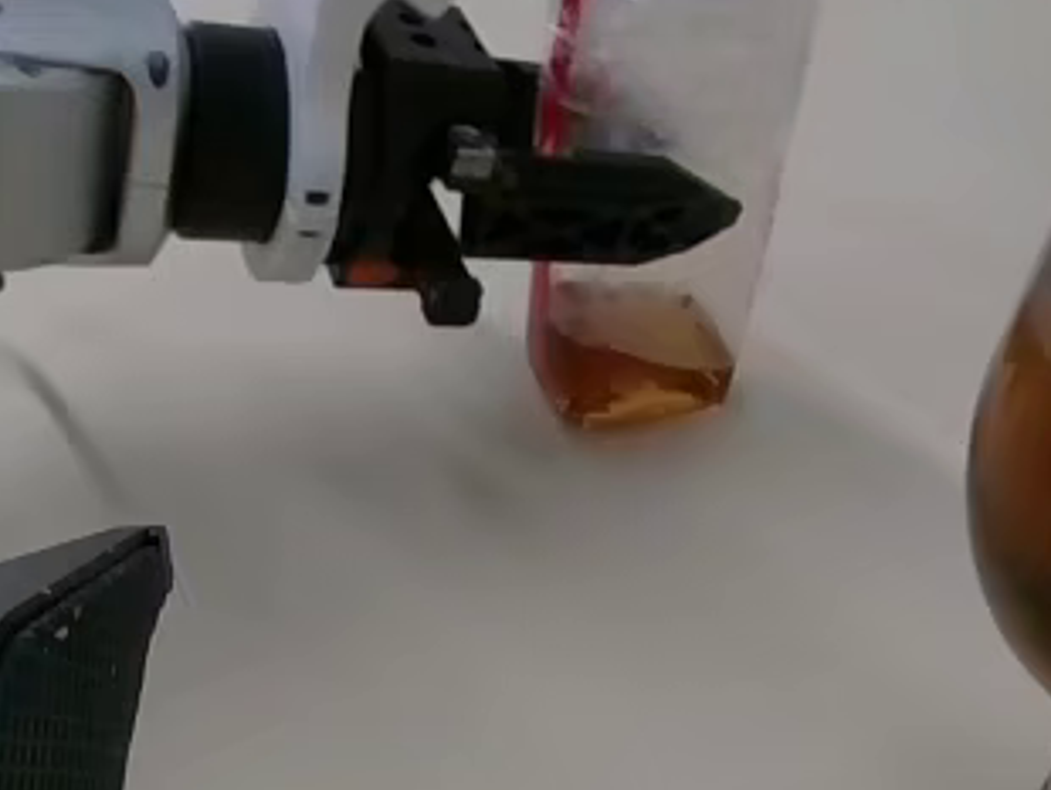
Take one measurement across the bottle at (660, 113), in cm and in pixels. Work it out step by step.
Physical size ≈ 6.3 cm
Endpoints: (544, 93), (788, 136)
Apparent size = sqrt((788 - 544)^2 + (136 - 93)^2) = 248 px
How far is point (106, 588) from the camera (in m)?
0.09
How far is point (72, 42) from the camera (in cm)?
26.1
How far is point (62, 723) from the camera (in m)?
0.08
